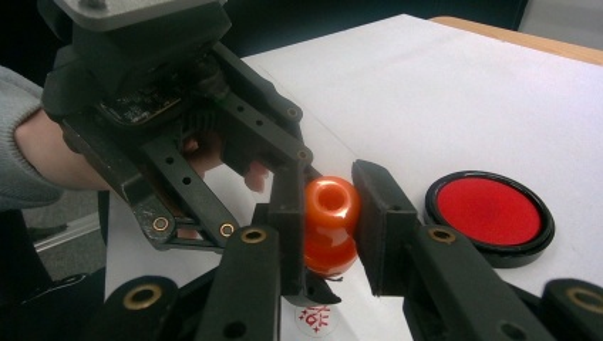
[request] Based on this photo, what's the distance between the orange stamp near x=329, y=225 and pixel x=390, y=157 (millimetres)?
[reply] 181 mm
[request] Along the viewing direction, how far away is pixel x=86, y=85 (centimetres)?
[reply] 10.8 cm
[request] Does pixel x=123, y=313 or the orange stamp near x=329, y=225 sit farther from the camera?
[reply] The orange stamp near x=329, y=225
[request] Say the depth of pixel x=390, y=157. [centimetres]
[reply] 25.6 cm
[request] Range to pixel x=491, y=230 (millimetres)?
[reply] 175 mm
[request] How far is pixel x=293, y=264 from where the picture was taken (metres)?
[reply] 0.072 m
